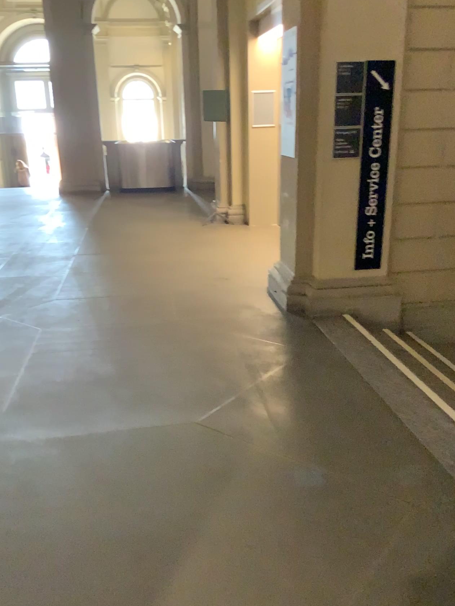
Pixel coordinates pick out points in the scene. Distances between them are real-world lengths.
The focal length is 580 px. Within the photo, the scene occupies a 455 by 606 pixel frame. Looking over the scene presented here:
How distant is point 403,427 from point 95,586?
1.65 m

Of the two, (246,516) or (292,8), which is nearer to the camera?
(246,516)

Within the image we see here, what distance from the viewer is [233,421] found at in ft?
9.67

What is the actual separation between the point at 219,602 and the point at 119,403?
1487 mm

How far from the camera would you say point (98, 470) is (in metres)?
2.56

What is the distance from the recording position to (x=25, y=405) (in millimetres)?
3152

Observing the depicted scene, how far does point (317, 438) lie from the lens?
2.79 m

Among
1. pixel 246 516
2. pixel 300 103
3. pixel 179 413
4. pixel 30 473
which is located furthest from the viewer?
pixel 300 103

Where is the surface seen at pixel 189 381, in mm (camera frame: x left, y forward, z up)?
(223, 3417, -467)

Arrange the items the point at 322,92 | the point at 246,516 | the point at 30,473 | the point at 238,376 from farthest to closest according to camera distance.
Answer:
the point at 322,92, the point at 238,376, the point at 30,473, the point at 246,516

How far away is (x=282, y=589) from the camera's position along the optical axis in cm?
192

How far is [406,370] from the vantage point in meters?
3.60

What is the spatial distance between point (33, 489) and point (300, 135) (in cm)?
314

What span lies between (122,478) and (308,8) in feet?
10.9

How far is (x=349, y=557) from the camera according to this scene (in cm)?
205

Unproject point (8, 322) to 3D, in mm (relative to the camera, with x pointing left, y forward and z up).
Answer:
(1679, 4409, -147)

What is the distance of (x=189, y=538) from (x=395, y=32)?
3.55 meters

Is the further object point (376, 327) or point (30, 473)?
point (376, 327)

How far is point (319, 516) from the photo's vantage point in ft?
7.40

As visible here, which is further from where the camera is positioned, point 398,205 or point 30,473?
point 398,205

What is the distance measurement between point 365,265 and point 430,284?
0.70 meters

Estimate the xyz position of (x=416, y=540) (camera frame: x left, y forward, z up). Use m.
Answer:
(-0.70, 2.12, -0.87)

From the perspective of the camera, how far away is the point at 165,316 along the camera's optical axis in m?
4.48
